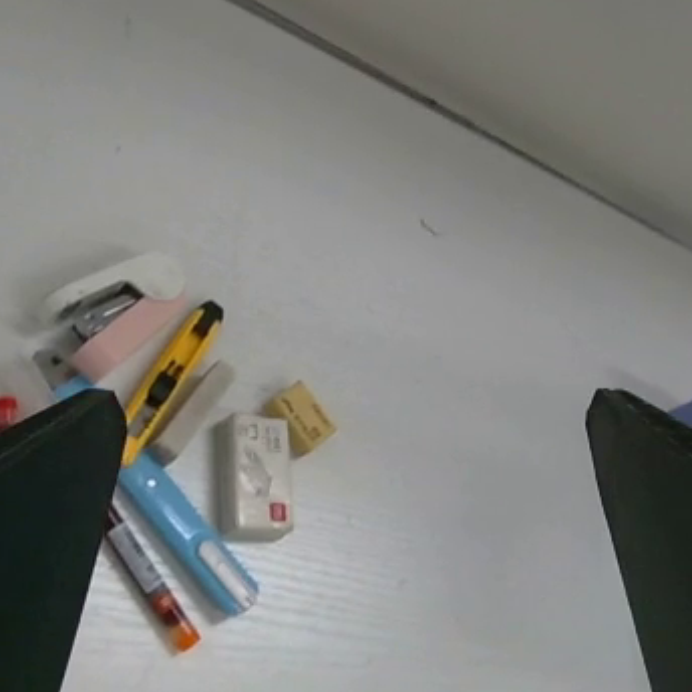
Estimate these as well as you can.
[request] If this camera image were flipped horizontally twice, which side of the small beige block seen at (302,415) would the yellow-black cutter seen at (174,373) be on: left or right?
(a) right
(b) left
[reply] b
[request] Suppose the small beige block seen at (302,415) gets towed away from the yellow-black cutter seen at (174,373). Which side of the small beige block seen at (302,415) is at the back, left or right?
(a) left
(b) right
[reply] a
